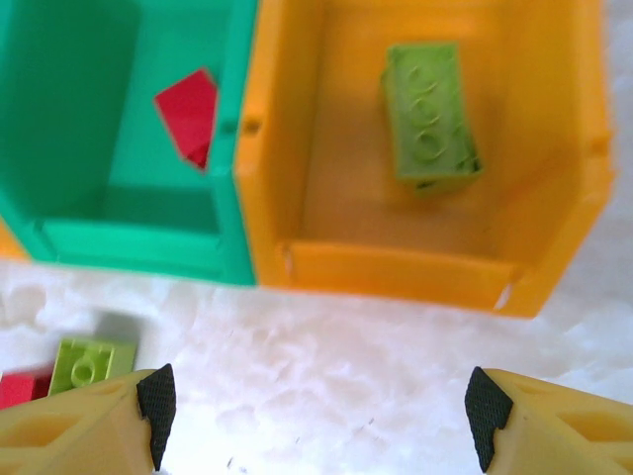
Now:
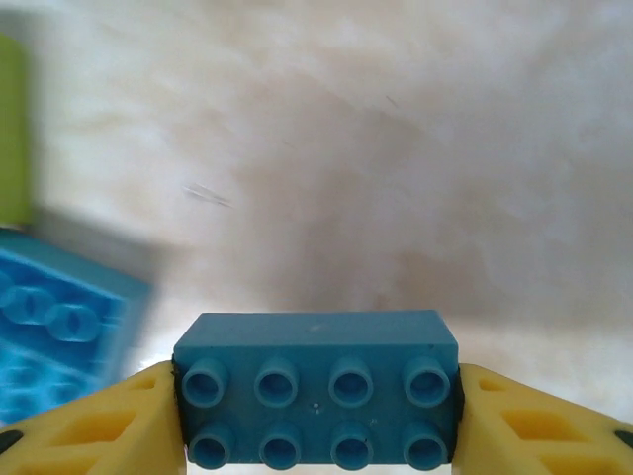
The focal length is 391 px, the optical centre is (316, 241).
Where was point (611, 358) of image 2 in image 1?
out of view
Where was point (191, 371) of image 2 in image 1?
on the gripper
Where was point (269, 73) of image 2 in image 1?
[289, 387]
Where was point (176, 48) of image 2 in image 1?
[231, 359]
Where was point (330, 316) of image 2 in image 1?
out of view
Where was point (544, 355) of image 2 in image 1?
out of view
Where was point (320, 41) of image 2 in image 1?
[326, 372]
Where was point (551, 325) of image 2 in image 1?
out of view
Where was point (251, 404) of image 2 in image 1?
out of view
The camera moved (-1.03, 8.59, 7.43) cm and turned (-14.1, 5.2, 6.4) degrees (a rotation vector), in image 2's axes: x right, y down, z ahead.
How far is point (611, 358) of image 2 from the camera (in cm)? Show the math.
Same point in image 1: out of view, so can't triangulate
Estimated depth ≈ 13.8 cm
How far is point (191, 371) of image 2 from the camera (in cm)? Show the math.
Same point in image 1: it moves with the camera, so can't triangulate
Estimated depth ≈ 8.2 cm
